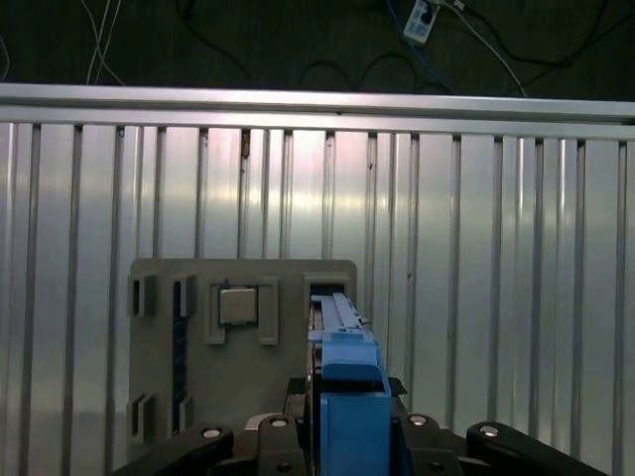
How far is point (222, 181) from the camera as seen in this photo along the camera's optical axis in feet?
1.215

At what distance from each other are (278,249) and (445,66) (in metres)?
1.100

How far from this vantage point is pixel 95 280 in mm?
368

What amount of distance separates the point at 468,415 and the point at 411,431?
298 mm

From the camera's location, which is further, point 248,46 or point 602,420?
point 248,46

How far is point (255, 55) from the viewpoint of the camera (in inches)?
47.93

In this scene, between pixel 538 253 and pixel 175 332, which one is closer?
pixel 175 332

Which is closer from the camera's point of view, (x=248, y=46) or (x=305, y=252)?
(x=305, y=252)

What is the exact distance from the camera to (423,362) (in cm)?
36.7

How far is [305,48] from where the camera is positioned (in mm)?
1215

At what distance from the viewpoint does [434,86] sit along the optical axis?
1210 mm

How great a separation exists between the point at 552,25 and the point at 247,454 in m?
1.537

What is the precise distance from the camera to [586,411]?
0.366m

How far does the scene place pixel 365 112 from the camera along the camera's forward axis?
1.242 ft

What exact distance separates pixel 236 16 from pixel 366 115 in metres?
1.069

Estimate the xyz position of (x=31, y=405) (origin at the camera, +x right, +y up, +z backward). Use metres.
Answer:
(-0.268, -0.152, -0.366)

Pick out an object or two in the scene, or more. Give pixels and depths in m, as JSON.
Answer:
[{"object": "grey stand", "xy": [237, 327], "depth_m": 0.358}, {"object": "disk", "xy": [347, 397], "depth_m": 0.123}]

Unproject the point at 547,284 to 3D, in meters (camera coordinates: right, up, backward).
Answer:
(0.219, -0.038, -0.369)
